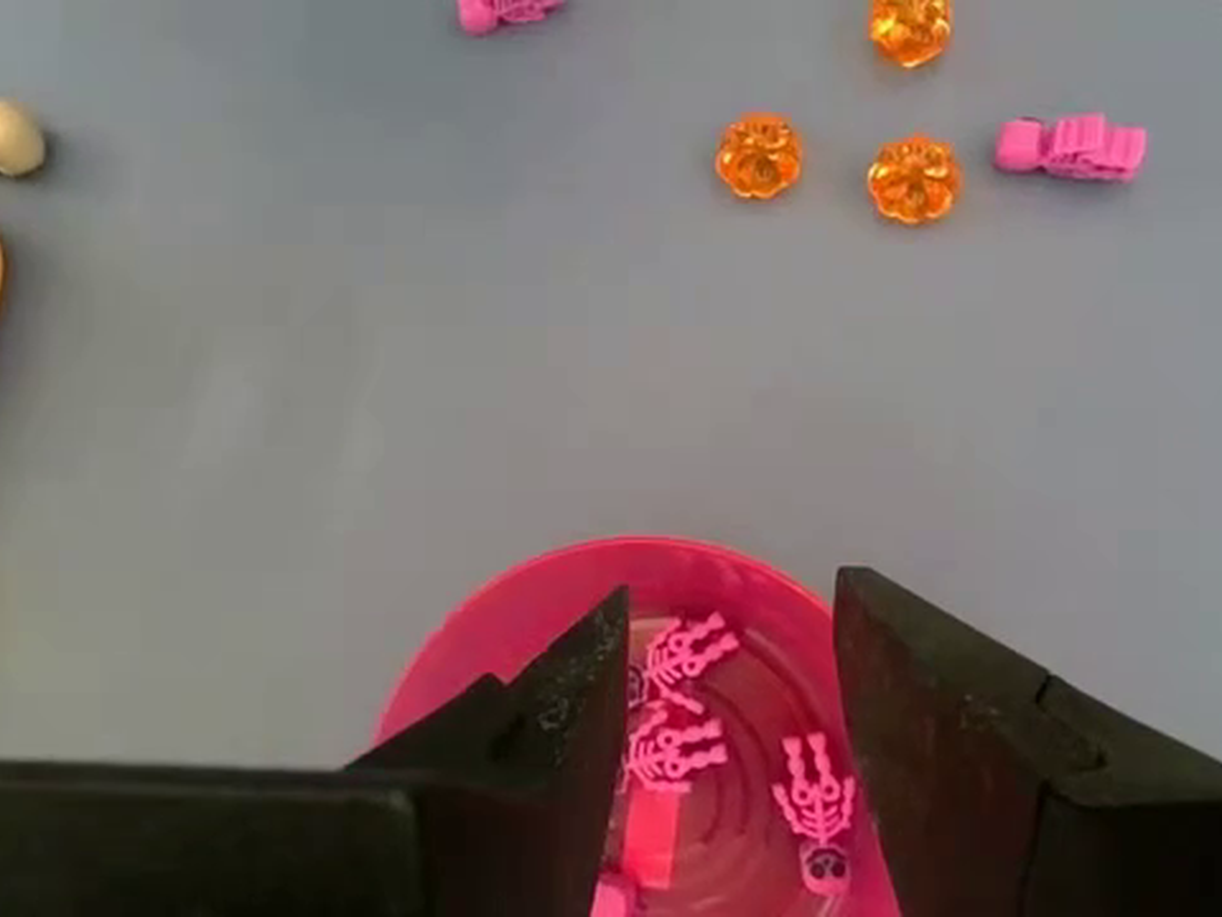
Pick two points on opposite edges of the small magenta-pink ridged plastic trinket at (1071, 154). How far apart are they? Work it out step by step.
Real span ≈ 1.5 cm
Endpoints: (1070, 176), (1074, 115)
Span in the image = √((1074 - 1070)² + (176 - 115)²) = 61 px
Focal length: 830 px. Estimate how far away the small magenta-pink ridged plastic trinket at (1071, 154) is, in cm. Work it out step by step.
Depth = focal length × real span / span in the image = 830 × 1.5 / 61 = 20.4 cm
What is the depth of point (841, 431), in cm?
21.7
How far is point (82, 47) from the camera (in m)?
0.276
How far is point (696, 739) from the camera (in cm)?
19.8
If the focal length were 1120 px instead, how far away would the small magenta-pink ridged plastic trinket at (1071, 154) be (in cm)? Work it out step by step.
Depth = focal length × real span / span in the image = 1120 × 1.5 / 61 = 27.5 cm
